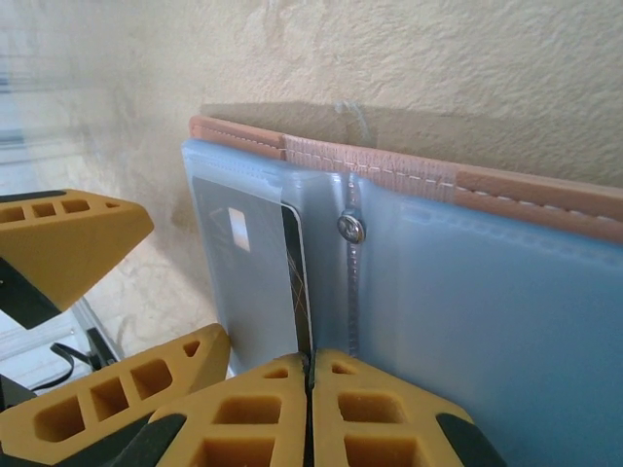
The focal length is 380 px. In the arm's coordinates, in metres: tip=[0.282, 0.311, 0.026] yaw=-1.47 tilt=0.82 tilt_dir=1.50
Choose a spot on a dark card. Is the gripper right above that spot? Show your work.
Dark card: pixel (294, 282)
Going straight down, the gripper lands at: (341, 351)
Gap right in the image ≈ -0.010 m
Gap up in the image ≈ 0.019 m
Image right, in the arm's axes = (cos(yaw), sin(yaw)) = (cos(-1.47), sin(-1.47)) = (0.101, -0.995)
Image up, in the arm's axes = (-sin(yaw), cos(yaw)) = (0.995, 0.101)
Move = gap right * image right + gap up * image up = -0.010 * (0.101, -0.995) + 0.019 * (0.995, 0.101) = (0.018, 0.012) m
Goal = tip + move = (0.282, 0.311) + (0.018, 0.012) = (0.300, 0.323) m
Distance to move = sqrt(0.018^2 + 0.012^2) = 0.022 m
Lined up (within 0.02 m)? 0.022 >= 0.02, so no
